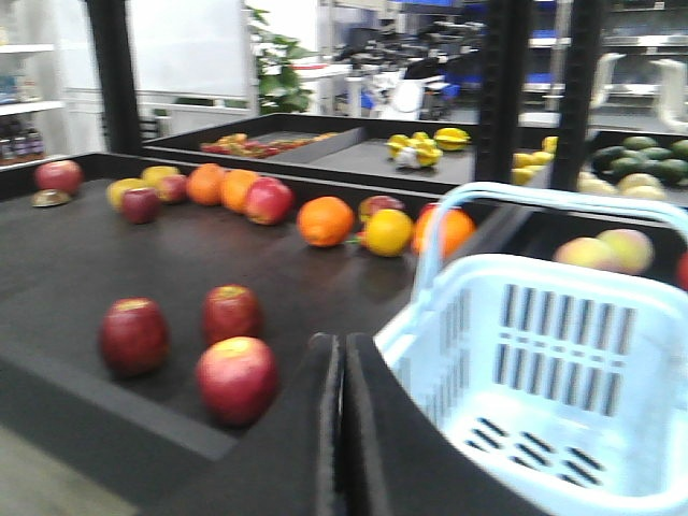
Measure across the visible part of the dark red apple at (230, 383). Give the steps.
Physical size ≈ 7.2 cm
Opposite edges: (201, 392), (276, 369)
Size in pixels = √((276 - 201)² + (392 - 369)²) = 78 px
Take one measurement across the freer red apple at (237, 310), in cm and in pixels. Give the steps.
Physical size ≈ 6.7 cm
Opposite edges: (202, 318), (260, 306)
Size in pixels = √((260 - 202)² + (318 - 306)²) = 59 px
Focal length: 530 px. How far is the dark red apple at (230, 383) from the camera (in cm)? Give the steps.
Depth = focal length · physical size / size in pixels = 530 · 7.2 / 78 = 48.9 cm
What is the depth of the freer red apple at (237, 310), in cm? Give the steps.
Depth = focal length · physical size / size in pixels = 530 · 6.7 / 59 = 60.2 cm
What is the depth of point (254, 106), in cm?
206.0
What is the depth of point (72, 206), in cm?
122.5
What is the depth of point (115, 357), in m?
0.567
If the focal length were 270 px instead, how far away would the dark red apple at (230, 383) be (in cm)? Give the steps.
Depth = focal length · physical size / size in pixels = 270 · 7.2 / 78 = 24.9 cm
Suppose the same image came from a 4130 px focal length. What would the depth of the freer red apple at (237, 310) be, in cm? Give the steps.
Depth = focal length · physical size / size in pixels = 4130 · 6.7 / 59 = 469.0 cm
